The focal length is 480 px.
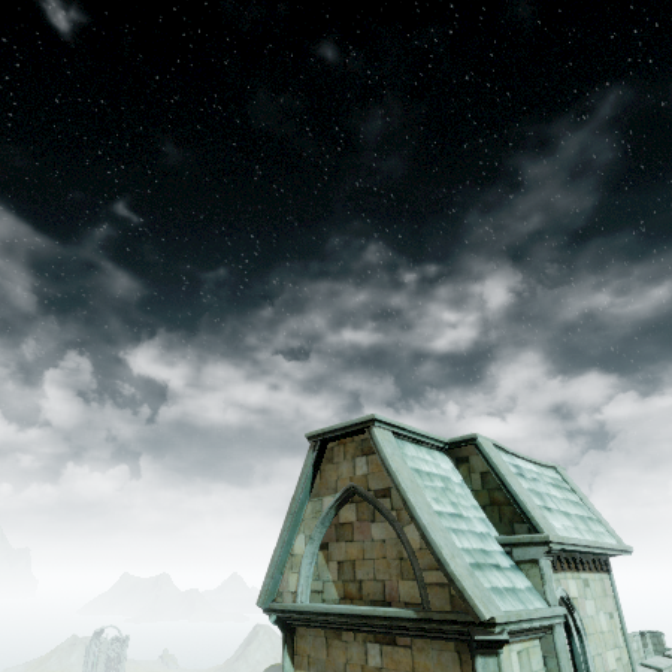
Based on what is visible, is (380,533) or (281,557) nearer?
(380,533)

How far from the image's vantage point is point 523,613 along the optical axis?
9.58 metres

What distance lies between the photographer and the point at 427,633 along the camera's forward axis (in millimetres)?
9735

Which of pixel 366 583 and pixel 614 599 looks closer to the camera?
pixel 366 583

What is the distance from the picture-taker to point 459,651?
9361 millimetres

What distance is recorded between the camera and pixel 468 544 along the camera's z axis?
1089 centimetres

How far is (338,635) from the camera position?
11.2 m

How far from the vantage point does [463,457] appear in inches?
546

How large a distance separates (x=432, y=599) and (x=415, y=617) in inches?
20.2

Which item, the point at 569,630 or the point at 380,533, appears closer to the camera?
the point at 380,533

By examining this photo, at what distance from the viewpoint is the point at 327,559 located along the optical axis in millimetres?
12221

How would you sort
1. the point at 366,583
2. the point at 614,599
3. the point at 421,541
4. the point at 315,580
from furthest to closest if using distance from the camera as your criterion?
the point at 614,599 → the point at 315,580 → the point at 366,583 → the point at 421,541

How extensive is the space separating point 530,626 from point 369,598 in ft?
11.4

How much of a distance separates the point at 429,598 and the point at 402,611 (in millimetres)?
683

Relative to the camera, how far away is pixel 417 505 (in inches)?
409

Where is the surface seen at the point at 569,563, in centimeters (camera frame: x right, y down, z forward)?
(646, 670, 1344)

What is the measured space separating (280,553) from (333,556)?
155 centimetres

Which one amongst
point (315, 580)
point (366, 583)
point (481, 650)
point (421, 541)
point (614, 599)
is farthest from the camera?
point (614, 599)

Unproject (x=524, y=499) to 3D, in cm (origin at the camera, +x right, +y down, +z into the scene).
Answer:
(476, 449, 1234)

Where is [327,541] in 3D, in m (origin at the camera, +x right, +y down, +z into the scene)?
(-0.26, 5.84, 12.43)

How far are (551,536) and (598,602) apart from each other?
4969mm

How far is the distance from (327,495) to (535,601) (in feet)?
17.5

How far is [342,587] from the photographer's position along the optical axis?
11.6m
